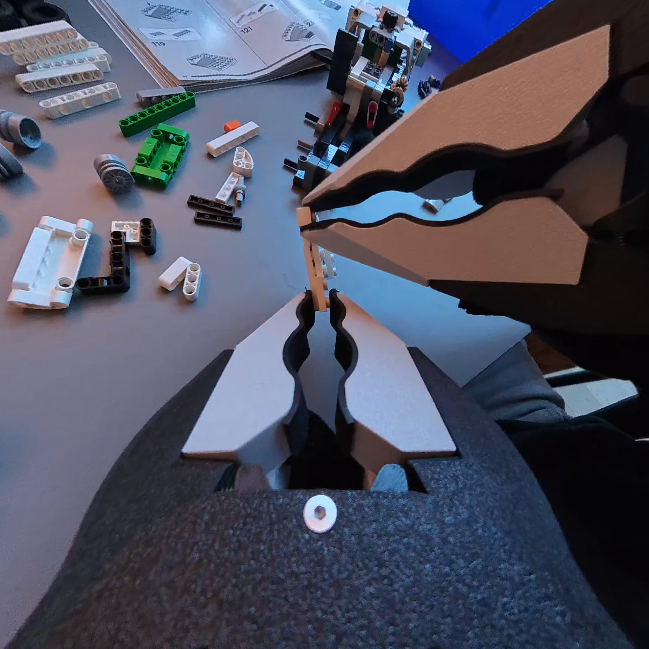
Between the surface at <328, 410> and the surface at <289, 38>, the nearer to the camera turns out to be the surface at <328, 410>.
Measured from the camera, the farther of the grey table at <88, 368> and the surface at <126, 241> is the surface at <126, 241>.
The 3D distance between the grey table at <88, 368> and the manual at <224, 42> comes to 33.8 cm.
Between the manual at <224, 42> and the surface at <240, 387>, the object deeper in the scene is the manual at <224, 42>.
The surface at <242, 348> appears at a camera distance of 9.6 cm.
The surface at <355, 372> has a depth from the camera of 8.6 cm.
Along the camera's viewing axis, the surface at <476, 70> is 8.2 cm out.
